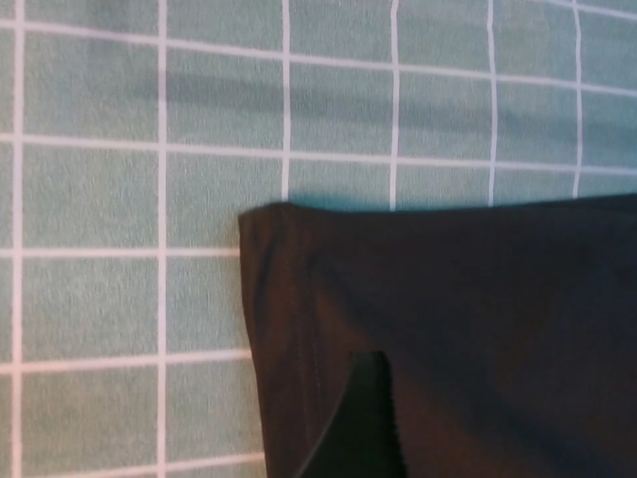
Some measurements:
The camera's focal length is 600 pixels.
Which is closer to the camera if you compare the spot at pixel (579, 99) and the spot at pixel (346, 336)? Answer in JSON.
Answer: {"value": "spot at pixel (346, 336)"}
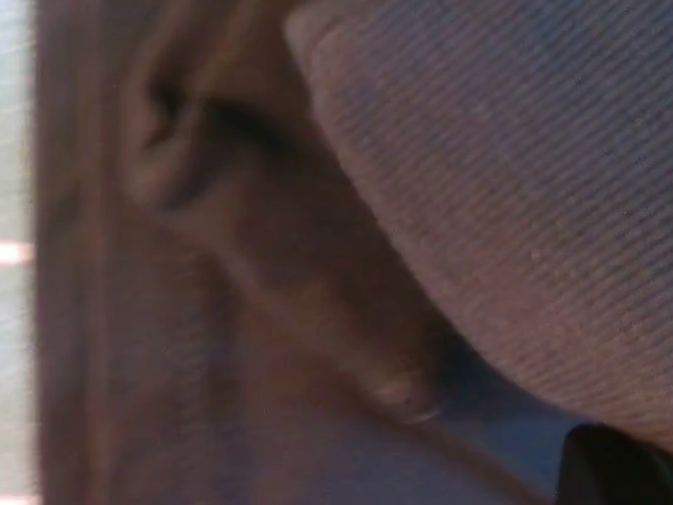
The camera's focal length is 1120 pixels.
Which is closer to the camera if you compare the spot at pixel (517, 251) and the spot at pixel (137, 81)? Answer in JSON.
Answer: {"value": "spot at pixel (517, 251)"}
